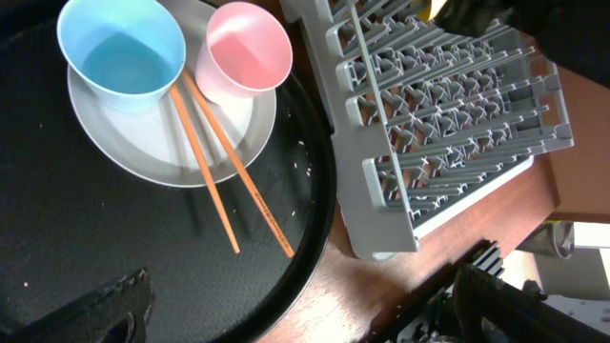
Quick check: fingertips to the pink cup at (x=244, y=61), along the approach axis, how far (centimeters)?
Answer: roughly 26.5 centimeters
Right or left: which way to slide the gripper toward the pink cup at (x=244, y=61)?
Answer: left
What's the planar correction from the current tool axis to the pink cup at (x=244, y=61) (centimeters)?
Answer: left 6.3 centimeters and up 3.5 centimeters
